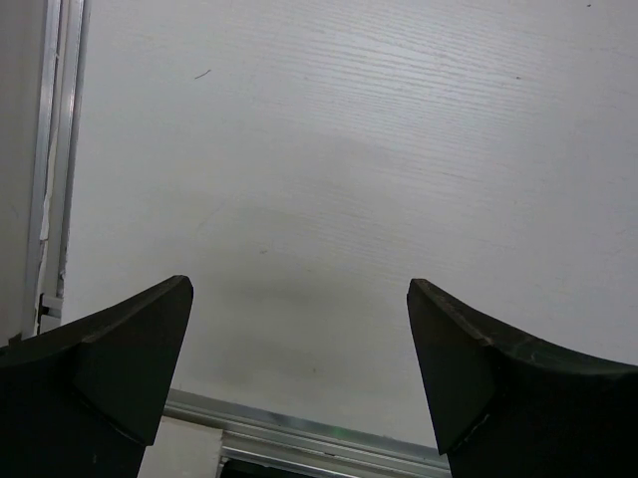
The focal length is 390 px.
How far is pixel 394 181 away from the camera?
28.5 cm

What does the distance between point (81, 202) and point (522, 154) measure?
332 mm

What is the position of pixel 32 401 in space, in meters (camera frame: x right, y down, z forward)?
(-0.049, 0.028, 0.068)

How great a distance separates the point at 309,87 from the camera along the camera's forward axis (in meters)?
0.276

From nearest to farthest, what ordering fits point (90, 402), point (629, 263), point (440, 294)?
point (90, 402)
point (440, 294)
point (629, 263)

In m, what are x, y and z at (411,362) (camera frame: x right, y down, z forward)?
(0.079, 0.096, 0.310)

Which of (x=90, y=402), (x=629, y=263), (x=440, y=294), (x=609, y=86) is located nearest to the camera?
(x=90, y=402)

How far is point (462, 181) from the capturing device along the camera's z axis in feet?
0.924

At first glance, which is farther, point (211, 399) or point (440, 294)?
point (211, 399)

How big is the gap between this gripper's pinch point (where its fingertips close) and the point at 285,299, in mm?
160

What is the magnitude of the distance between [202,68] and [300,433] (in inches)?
12.02

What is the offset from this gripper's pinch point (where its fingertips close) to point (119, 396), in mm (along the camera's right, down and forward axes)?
(-43, 22, -52)

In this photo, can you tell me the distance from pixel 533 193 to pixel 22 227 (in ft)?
1.356

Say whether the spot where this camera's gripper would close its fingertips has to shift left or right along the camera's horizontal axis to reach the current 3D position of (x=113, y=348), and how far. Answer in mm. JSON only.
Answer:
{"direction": "left", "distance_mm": 43}

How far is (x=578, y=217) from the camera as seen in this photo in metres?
0.282

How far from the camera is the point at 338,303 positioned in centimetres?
30.4

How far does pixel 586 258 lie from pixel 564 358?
0.873 feet

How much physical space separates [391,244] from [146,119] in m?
0.204

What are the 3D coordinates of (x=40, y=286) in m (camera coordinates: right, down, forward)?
(-0.238, 0.038, 0.339)

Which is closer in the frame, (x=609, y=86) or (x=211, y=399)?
(x=609, y=86)

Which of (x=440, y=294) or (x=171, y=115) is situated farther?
(x=171, y=115)

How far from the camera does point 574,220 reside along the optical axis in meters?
0.282

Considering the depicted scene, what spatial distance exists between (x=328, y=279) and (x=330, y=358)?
6.6 cm

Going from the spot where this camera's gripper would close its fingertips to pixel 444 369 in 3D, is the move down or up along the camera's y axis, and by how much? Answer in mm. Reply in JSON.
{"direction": "down", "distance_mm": 18}

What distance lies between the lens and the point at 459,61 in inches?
10.49

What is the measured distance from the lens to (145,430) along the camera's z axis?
112 mm

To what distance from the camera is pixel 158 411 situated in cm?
12.1
